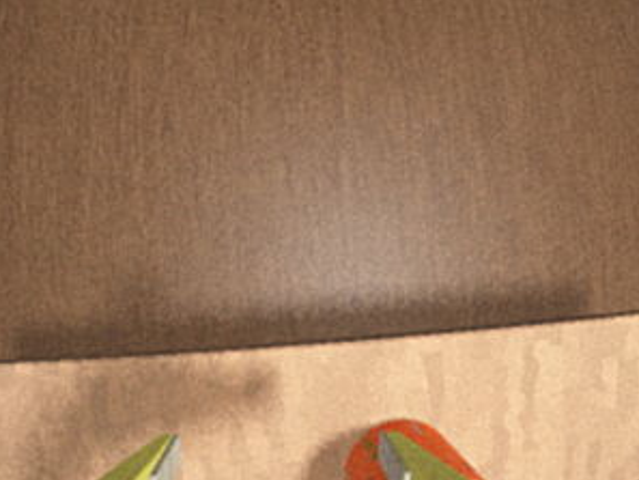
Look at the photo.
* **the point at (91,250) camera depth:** 1.20 meters
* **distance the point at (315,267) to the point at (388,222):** 0.21 meters
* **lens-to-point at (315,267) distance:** 1.22 meters
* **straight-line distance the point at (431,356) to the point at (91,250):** 1.11 meters
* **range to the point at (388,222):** 1.24 meters
